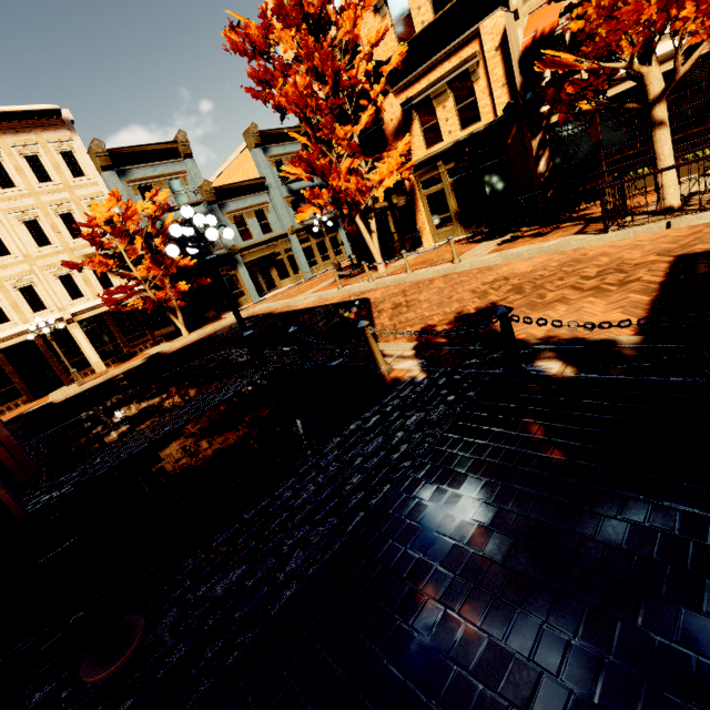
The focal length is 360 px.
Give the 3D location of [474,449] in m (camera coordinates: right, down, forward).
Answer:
(1.04, 0.83, 3.10)

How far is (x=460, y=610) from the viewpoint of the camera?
1955mm

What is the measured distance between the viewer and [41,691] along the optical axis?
2410mm

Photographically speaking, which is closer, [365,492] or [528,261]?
[365,492]

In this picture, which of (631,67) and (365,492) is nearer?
(365,492)

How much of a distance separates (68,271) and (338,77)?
1744 centimetres

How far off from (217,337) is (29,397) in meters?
11.1

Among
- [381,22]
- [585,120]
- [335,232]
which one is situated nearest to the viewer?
[585,120]

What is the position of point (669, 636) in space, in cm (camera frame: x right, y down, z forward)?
(138, 124, 156)

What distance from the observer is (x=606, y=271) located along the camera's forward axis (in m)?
6.30

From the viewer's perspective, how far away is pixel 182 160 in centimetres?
2289

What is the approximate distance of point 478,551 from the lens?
2.23 meters

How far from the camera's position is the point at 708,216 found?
6.71 m

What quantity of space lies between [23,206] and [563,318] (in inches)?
987

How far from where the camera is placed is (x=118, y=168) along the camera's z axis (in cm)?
2081

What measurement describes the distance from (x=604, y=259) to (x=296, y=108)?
1051 cm

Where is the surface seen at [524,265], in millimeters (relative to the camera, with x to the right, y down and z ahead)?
(4129, -2180, 8664)

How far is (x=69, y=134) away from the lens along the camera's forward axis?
19547mm

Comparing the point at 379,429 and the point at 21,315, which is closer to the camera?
the point at 379,429

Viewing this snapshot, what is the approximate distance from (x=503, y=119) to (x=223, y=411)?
567 inches

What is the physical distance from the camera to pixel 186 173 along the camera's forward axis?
23.1m

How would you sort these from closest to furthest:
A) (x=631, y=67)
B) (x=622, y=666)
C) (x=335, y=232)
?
(x=622, y=666) → (x=631, y=67) → (x=335, y=232)

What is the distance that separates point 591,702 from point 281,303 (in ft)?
61.6
